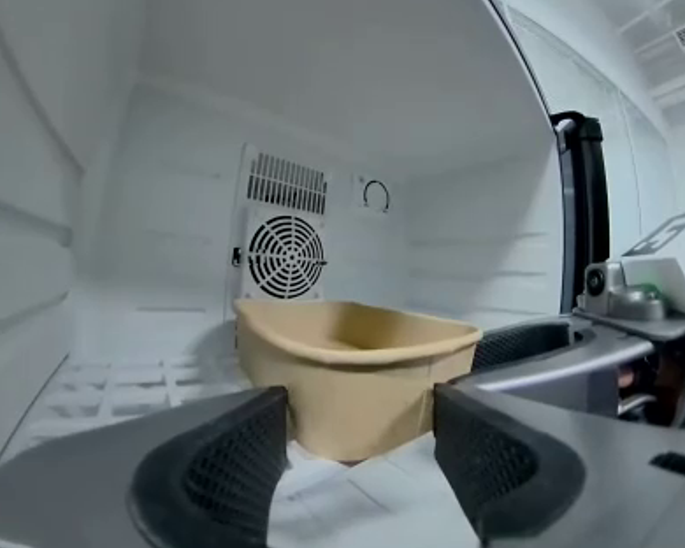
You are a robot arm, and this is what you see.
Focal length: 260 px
Which is nearer to us in this shot, the container near (357, 362) or the point at (404, 99)?
The nearer one is the container near (357, 362).
Of the round fan grille near (283, 253) and the point at (192, 245), is the latter farther from the camera? Reply YES or NO.
NO
Range to the point at (352, 67)?
I'd say 16.1 cm.
How far off is the container near (357, 362) from the round fan grille near (283, 253)?
18.5 cm
Give the depth of the point at (310, 418) relative to the camera.
9.1 cm.
How far does the point at (473, 273) lie from the point of view of this shot?
Approximately 28.6 cm.
What depth would a depth sensor at the camera report for the point at (158, 150)?
Approximately 18.1 cm.
